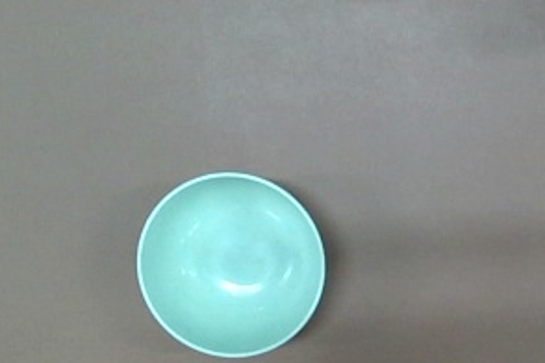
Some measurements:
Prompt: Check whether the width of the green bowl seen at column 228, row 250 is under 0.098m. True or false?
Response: false

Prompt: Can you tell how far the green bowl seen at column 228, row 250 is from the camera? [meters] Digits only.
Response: 0.565

